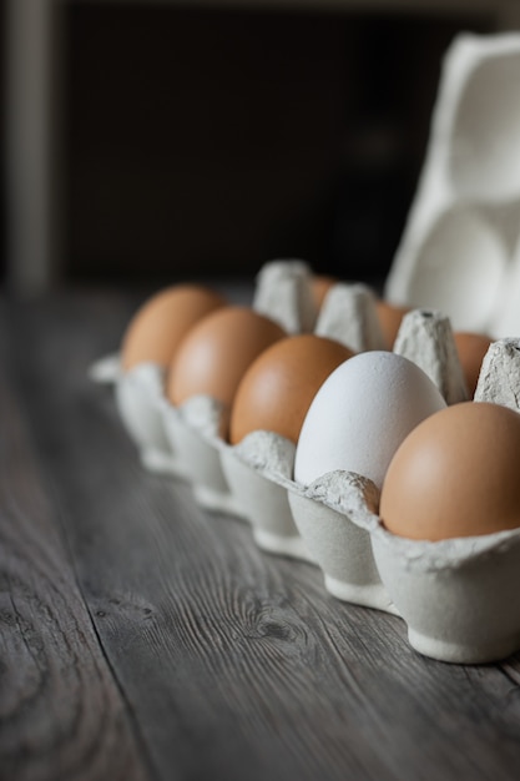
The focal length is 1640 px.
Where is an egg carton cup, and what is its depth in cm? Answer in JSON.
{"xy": [342, 535], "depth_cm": 48.1}
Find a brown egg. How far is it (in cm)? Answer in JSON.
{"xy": [283, 386], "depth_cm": 52.4}
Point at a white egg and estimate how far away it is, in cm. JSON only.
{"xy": [363, 416], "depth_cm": 48.2}
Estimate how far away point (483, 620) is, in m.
0.449
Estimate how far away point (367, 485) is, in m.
0.474
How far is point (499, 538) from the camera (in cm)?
43.6
